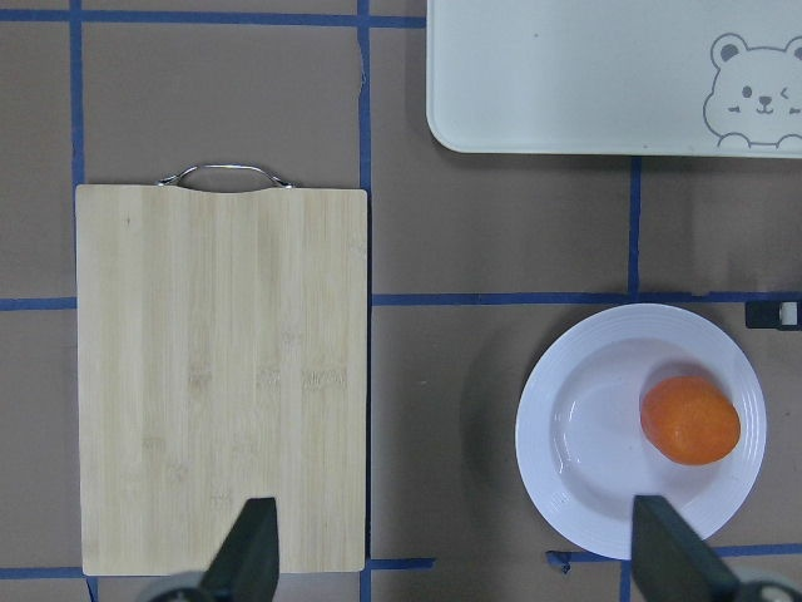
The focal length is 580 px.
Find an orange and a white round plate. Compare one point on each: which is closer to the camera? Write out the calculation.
Orange: at (689, 419), depth ≈ 46.4 cm
White round plate: at (585, 457), depth ≈ 52.4 cm
Comparison: 46.4 < 52.4
Closer: orange
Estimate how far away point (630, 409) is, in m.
0.526
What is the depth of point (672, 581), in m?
0.124
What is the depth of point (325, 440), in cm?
50.1
